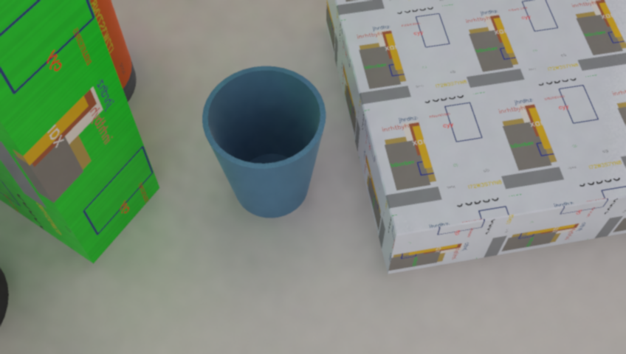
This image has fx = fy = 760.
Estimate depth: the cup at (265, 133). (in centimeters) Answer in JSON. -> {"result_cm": 45.7}
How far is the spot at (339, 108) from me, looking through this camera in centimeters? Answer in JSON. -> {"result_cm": 49.5}
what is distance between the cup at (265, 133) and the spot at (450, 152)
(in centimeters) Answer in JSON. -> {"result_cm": 11.3}
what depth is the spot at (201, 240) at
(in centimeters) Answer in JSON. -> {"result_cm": 44.8}
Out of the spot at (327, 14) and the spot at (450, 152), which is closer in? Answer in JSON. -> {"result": "spot at (450, 152)"}
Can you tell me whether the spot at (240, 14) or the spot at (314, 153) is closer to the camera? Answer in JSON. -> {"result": "spot at (314, 153)"}
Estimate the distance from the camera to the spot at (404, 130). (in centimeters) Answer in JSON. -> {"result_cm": 42.2}
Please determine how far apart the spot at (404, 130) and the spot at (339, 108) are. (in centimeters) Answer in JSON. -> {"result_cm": 8.2}
